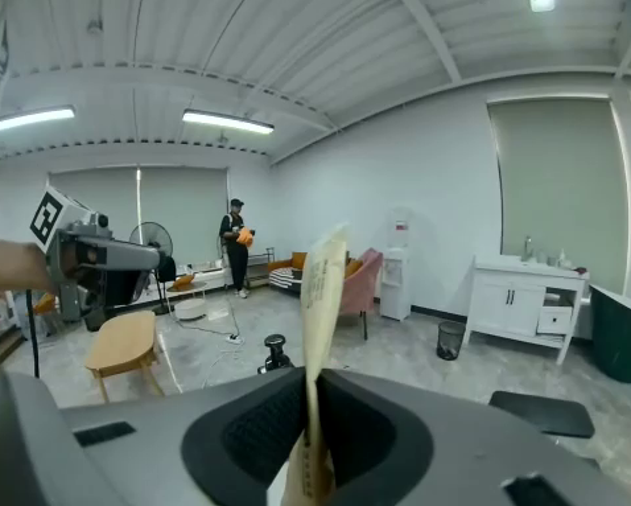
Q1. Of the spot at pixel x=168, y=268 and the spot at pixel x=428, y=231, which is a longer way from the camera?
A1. The spot at pixel x=168, y=268.

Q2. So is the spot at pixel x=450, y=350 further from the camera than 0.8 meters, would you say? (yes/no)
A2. Yes.

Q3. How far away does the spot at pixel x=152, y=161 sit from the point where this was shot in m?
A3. Around 2.88 meters.

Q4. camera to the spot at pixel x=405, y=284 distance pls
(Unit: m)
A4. Around 2.24 meters.

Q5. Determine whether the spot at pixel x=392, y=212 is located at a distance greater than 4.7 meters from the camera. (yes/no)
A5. No.

